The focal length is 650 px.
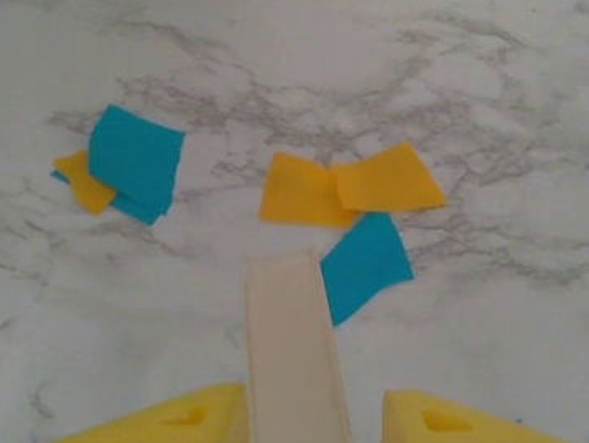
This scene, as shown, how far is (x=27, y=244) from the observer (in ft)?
1.241

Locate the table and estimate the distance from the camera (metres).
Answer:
[576,97], 0.452 metres

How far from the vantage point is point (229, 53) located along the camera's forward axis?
0.460 m

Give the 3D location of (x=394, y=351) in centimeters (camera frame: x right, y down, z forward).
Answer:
(5.4, 7.0, 35.5)

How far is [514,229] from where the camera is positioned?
15.57 inches

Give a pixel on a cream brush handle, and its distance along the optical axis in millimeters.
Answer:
[296, 369], 96 millimeters

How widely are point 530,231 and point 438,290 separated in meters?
0.074

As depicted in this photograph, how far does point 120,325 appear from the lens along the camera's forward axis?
35.7 centimetres

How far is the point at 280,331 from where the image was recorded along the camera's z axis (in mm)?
101

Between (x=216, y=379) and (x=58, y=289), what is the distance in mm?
103

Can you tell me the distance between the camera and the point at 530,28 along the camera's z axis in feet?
1.593

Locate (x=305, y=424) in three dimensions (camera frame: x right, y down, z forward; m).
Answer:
(0.002, 0.028, 0.091)

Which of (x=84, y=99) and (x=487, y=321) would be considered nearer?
(x=487, y=321)

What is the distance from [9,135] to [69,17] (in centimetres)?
11.2

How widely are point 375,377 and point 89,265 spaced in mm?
171

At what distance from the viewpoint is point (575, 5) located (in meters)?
0.502

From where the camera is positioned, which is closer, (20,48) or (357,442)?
(357,442)

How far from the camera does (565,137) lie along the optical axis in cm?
43.4
